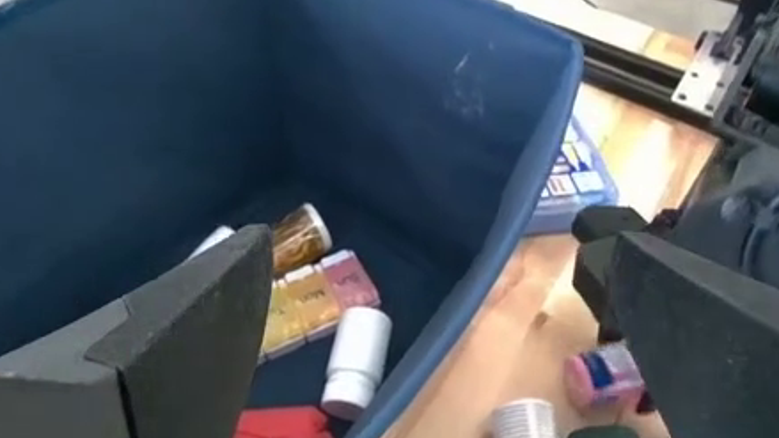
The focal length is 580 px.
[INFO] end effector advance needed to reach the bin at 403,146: 13 in
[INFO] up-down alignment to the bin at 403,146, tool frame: down 4 in
